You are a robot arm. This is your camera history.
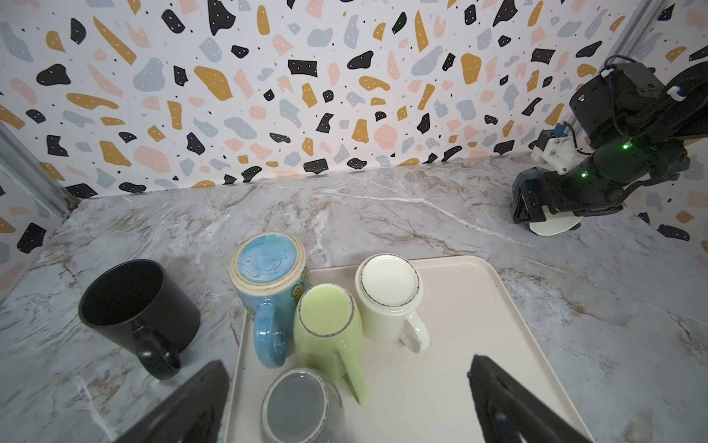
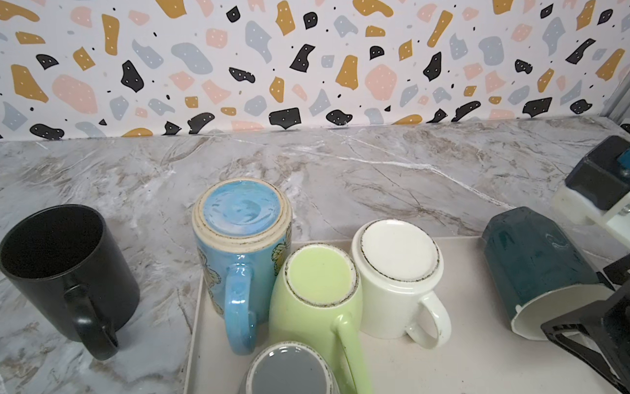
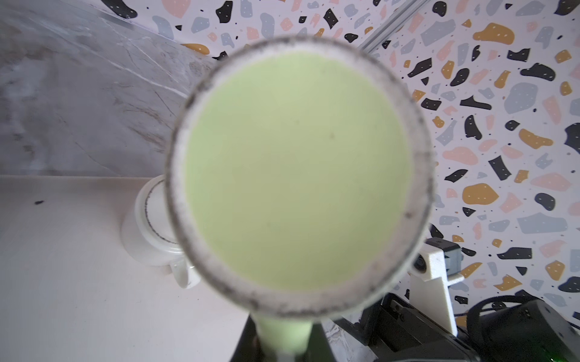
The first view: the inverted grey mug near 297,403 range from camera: 0.198 meters
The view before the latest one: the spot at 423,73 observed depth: 0.605 meters
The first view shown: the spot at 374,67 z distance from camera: 0.475 meters
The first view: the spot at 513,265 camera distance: 0.414 meters
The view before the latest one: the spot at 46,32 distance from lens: 0.446 meters
